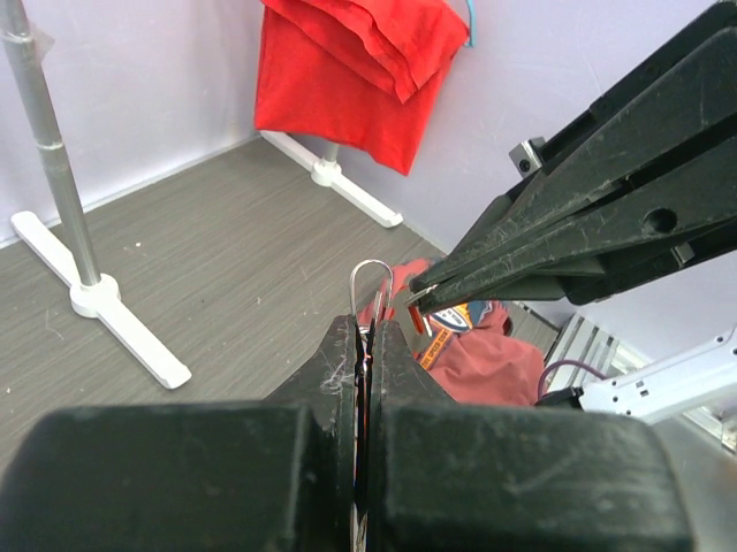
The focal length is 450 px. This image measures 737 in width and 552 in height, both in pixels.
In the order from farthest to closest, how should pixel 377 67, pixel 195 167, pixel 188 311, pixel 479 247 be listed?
1. pixel 195 167
2. pixel 377 67
3. pixel 188 311
4. pixel 479 247

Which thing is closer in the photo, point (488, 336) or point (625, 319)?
point (488, 336)

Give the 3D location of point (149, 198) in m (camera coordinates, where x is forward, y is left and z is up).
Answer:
(0.763, 0.375, 0.136)

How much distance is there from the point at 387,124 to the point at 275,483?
774 millimetres

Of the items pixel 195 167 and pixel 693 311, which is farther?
pixel 195 167

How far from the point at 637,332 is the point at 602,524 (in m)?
0.869

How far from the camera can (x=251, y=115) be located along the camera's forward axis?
0.923 meters

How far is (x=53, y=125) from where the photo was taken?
418 millimetres

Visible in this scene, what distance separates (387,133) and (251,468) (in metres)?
0.782

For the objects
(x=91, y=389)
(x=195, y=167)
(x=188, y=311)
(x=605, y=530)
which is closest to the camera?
(x=605, y=530)

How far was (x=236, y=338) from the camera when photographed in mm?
633

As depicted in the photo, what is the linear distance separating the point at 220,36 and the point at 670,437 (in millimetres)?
980

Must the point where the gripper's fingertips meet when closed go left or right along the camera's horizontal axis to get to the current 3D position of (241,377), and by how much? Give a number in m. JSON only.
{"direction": "left", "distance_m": 0.167}

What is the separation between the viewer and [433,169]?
0.835m

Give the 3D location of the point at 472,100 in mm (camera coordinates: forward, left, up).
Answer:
(724, -167, 286)

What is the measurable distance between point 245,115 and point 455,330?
2.015ft

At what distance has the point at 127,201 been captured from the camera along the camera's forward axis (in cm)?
74.5

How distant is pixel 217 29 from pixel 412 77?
1.121ft

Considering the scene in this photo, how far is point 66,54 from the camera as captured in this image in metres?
0.578

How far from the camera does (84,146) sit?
0.672m

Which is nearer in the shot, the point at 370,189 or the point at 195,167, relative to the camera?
the point at 195,167

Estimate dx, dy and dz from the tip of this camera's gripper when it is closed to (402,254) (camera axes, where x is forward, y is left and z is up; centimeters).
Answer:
(67.2, -6.3, 5.9)

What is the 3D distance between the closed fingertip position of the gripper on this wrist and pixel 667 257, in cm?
11.5

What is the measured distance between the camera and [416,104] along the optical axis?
2.358ft

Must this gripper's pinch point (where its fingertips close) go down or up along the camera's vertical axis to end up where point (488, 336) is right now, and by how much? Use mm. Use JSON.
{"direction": "down", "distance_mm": 70}

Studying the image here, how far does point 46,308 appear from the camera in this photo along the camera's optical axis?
59.4 centimetres

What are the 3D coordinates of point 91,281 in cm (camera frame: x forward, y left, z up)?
(57.7, 35.9, -0.4)
